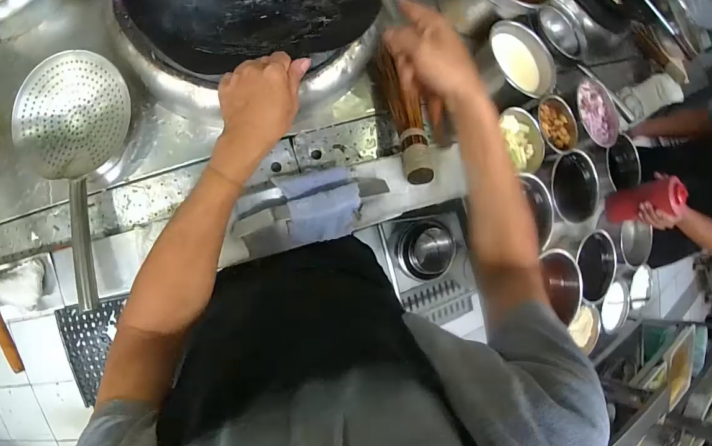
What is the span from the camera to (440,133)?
39.6 centimetres

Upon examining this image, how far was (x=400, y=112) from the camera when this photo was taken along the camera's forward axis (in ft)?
2.096

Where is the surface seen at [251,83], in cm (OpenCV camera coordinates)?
(-11.0, -15.1, 38.3)

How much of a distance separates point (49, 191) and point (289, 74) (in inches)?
19.76

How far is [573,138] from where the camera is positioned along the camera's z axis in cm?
68.6

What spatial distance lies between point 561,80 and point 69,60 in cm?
111.2

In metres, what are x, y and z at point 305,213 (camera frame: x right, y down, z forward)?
(-0.075, -0.015, 0.571)

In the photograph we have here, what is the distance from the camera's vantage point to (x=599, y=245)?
72.4 centimetres

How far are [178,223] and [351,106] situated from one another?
0.437 metres

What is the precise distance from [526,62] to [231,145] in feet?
2.135

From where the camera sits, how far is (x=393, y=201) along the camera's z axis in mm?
631

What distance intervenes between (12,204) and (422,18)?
757 millimetres

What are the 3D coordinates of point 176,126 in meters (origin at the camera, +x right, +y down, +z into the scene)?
(-0.309, -0.167, 0.598)

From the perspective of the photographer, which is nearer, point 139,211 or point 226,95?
point 226,95

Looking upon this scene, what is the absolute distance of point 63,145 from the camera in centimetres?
51.1

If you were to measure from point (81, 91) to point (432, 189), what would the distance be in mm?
640

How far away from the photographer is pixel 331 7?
0.557 metres

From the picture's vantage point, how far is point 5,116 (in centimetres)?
49.8

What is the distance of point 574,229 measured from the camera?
0.750 metres
